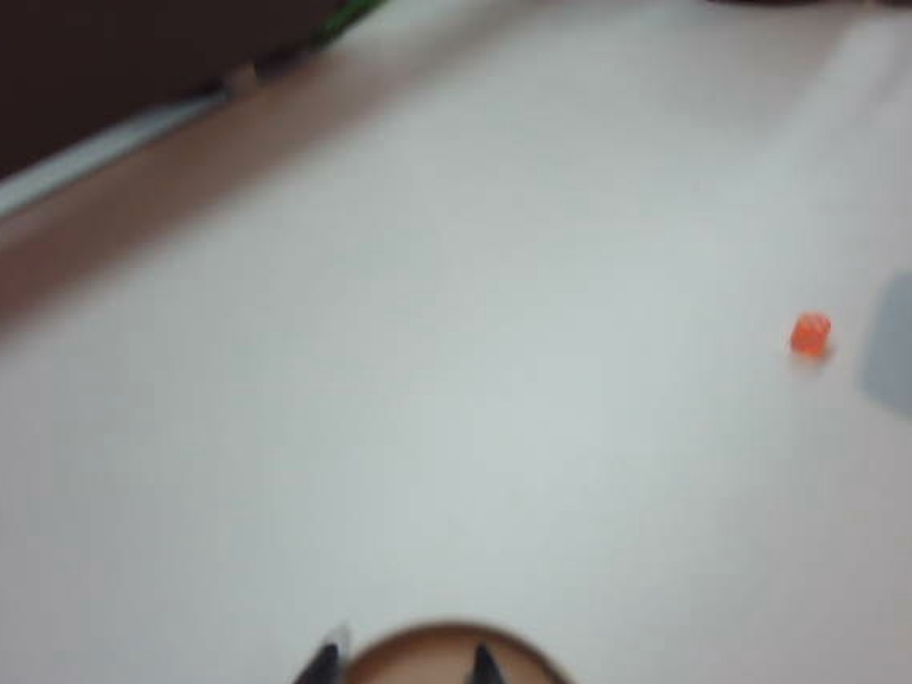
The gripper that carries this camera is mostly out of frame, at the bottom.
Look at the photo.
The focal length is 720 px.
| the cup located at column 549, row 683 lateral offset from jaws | right 2.1cm |
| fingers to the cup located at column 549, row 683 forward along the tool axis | 1.6cm |
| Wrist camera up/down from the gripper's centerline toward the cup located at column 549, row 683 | down |
